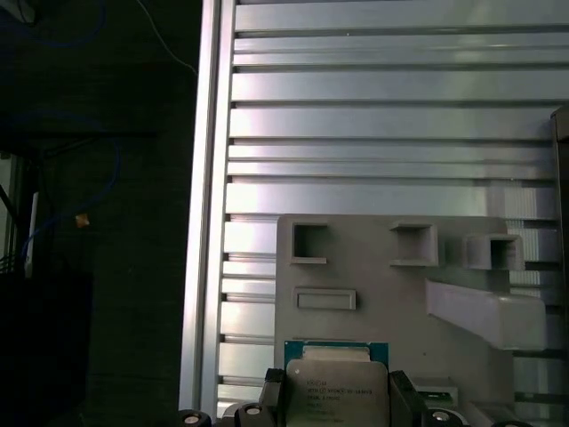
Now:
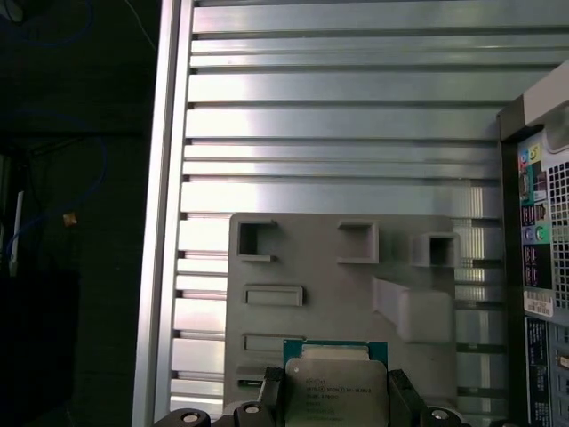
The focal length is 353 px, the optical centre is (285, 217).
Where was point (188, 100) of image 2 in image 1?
[231, 100]
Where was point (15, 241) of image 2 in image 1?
[31, 243]
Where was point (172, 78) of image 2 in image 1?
[215, 77]
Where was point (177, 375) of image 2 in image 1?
[222, 381]
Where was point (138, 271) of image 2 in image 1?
[151, 273]
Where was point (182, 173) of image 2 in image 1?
[227, 174]
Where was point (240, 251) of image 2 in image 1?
[294, 253]
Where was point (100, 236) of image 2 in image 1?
[113, 237]
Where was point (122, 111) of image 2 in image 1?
[134, 112]
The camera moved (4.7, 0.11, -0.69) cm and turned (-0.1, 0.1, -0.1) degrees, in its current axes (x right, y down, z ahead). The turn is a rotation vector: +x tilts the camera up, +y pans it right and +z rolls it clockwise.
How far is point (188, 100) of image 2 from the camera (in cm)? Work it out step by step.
In image 1: (231, 100)
Lens distortion: small
Without the rotation = (231, 100) rotated by (0.1, -0.1, 0.1) degrees = (231, 99)
Disparity in x = 231 - 188 = 43 px
Pixels from centre = 231 - 285 = -54 px
Depth = (focal length · move right - pixels from centre · move ahead) / disparity = (353 · 4.7 - (-54) · (-0.69)) / 43 = (1659.1 - 37.26) / 43 = 1621.84 / 43 = 37.7 cm
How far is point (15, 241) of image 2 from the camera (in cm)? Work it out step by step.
In image 1: (31, 243)
Lens distortion: small
Without the rotation = (31, 243) rotated by (0.1, -0.1, 0.1) degrees = (30, 242)
Disparity in x = 30 - 15 = 15 px
Pixels from centre = 30 - 285 = -255 px
Depth = (focal length · move right - pixels from centre · move ahead) / disparity = (353 · 4.7 - (-255) · (-0.69)) / 15 = (1659.1 - 175.95) / 15 = 1483.15 / 15 = 98.9 cm
